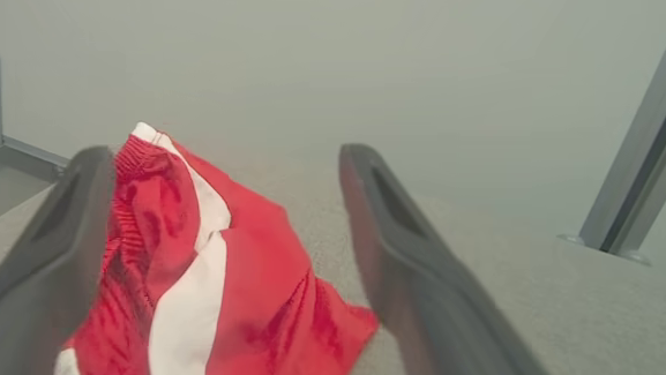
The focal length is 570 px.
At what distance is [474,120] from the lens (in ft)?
2.45

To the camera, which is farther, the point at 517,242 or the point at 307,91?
the point at 307,91

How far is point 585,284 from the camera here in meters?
0.43

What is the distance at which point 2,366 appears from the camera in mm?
60

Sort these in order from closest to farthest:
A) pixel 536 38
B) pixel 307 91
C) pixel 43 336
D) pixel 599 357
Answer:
pixel 43 336 → pixel 599 357 → pixel 536 38 → pixel 307 91

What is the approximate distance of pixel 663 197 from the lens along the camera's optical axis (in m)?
0.75

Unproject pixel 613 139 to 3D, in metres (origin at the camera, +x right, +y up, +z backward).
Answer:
(0.324, 0.059, -0.719)

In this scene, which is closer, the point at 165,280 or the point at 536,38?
the point at 165,280

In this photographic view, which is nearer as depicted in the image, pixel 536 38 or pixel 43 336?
pixel 43 336

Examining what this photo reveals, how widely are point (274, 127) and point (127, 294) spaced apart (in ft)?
1.85

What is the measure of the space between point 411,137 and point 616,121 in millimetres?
234

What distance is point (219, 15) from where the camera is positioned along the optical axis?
2.506 feet

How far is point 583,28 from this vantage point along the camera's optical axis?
0.67m

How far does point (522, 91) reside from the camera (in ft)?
2.35

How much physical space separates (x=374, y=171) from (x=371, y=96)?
67.7 centimetres

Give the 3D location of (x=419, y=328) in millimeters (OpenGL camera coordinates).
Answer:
(11, -18, -77)

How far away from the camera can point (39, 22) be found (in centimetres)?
84.4

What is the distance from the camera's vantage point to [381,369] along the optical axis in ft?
1.01

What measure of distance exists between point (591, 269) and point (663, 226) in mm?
374

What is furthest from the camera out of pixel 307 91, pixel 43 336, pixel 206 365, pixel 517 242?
pixel 307 91

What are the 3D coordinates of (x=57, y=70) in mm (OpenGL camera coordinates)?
(-459, 192, -877)

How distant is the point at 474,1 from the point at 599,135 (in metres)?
0.22

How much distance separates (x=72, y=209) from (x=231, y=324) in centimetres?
20.2
